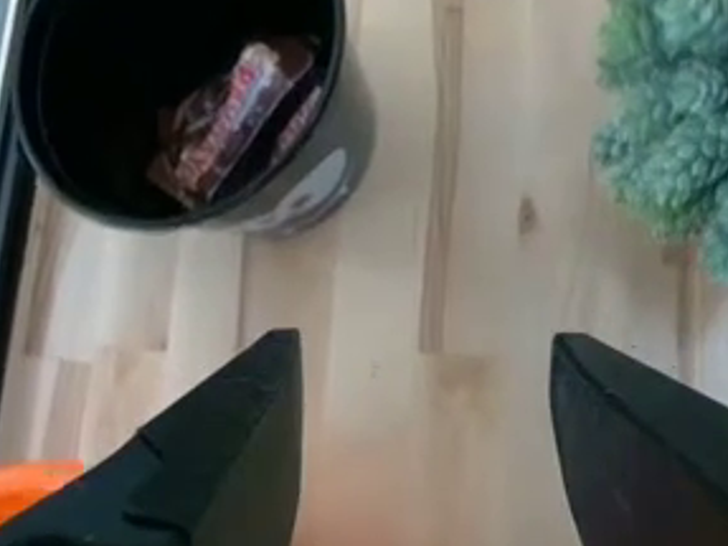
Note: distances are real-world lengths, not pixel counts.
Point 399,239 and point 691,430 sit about 32.7 cm from each other.
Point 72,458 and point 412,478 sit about 18.1 cm from each other.
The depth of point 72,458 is 43.3 cm.
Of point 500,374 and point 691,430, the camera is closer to point 691,430.
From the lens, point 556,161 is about 38.8 cm away.
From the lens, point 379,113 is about 41.5 cm away.
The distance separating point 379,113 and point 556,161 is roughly 9.2 cm.
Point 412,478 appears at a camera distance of 38.5 cm.
